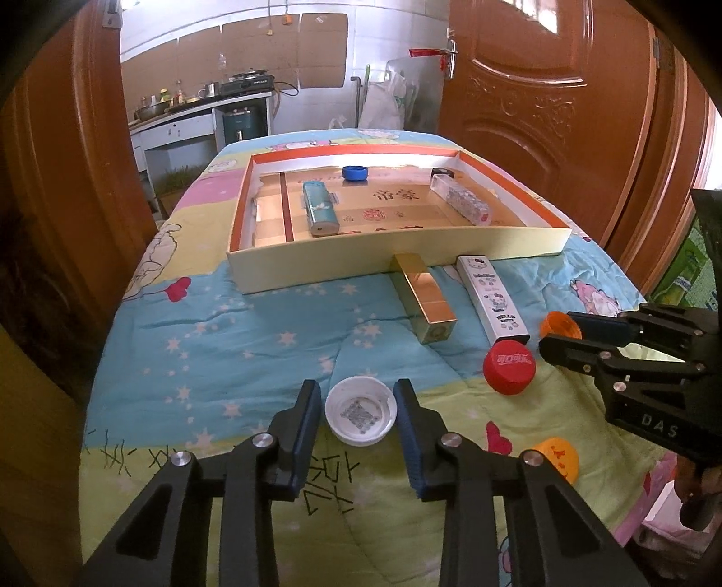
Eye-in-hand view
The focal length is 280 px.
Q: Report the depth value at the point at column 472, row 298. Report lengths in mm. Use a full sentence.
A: The point at column 472, row 298 has a depth from the camera of 173 millimeters.
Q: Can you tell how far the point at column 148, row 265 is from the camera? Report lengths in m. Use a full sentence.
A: The point at column 148, row 265 sits 0.183 meters from the camera.
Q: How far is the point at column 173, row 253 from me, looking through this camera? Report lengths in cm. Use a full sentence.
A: The point at column 173, row 253 appears at a camera distance of 19.5 centimeters.
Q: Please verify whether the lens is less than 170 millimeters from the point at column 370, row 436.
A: Yes.
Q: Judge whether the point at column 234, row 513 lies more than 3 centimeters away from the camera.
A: Yes.
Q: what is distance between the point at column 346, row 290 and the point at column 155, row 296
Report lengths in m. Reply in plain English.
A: Straight-line distance, the point at column 346, row 290 to the point at column 155, row 296: 0.141 meters.
